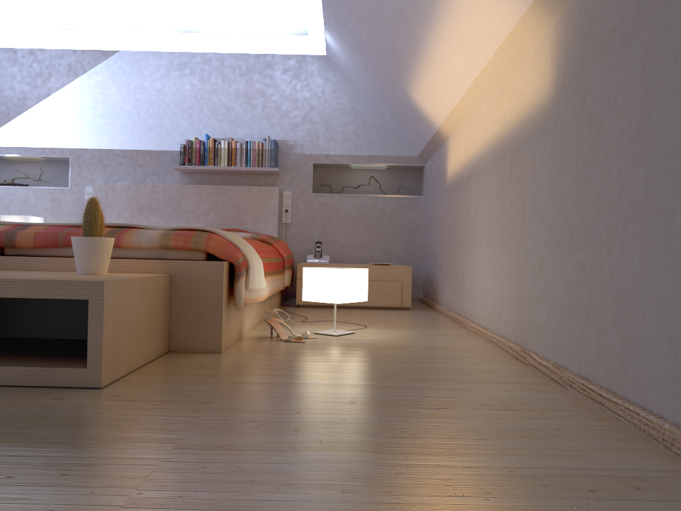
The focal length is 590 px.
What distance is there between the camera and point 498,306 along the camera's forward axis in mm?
2713

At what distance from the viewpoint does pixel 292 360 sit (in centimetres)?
218

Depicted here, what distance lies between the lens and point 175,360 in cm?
214

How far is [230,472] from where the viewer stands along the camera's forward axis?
1.06m

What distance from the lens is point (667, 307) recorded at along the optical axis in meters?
1.31

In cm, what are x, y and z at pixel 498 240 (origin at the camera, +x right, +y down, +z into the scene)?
(73, -7, 274)

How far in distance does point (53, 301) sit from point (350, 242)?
335 centimetres

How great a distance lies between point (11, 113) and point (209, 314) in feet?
13.8

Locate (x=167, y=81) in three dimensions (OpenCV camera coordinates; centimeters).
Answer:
(-156, -158, 535)

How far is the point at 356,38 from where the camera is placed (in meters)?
4.19

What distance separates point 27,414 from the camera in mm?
1392

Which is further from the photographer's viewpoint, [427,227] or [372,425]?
[427,227]

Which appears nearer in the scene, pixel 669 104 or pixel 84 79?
pixel 669 104

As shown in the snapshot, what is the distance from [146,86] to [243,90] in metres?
0.88

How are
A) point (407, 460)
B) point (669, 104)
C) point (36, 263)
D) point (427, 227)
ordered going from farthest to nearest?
point (427, 227)
point (36, 263)
point (669, 104)
point (407, 460)

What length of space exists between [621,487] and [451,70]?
257 cm

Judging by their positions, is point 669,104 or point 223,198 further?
point 223,198

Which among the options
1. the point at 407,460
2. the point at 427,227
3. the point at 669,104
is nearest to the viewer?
the point at 407,460

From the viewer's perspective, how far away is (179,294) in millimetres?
2311

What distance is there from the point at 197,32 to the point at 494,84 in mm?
3424

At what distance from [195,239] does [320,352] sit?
69 centimetres

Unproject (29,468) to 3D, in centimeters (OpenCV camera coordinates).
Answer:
(-56, 38, 106)

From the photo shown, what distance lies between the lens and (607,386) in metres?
1.59
